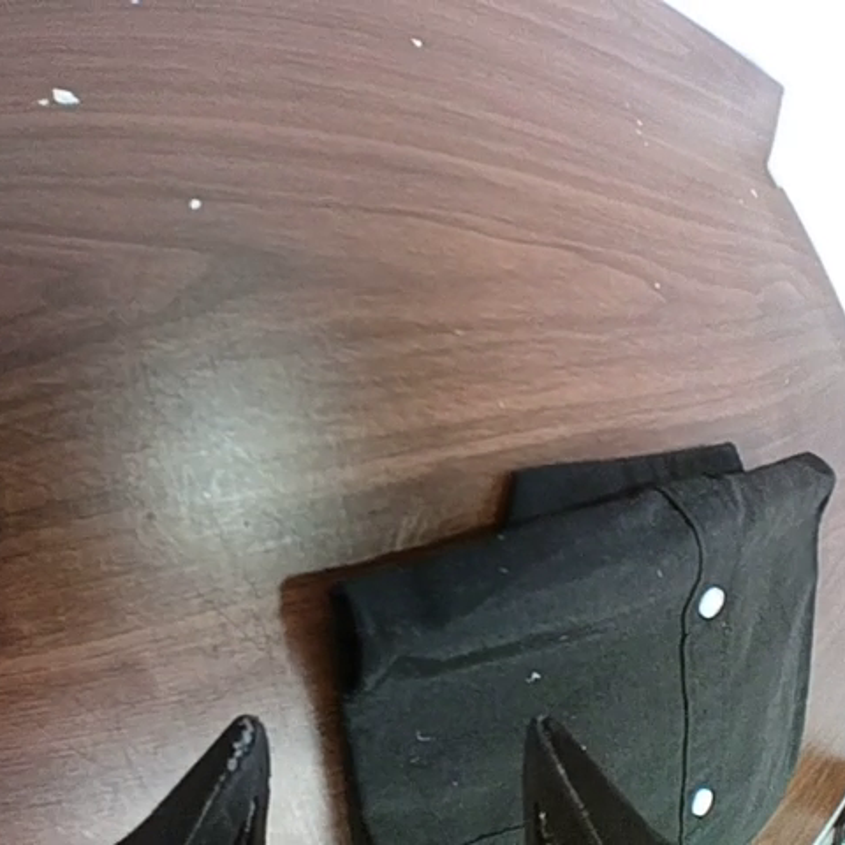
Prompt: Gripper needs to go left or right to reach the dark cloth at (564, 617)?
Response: right

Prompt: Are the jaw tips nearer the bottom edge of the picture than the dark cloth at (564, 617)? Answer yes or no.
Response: yes

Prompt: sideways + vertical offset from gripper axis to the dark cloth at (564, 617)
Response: right 4.9 centimetres, down 2.7 centimetres

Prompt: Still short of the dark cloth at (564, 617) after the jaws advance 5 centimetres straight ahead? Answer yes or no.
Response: yes

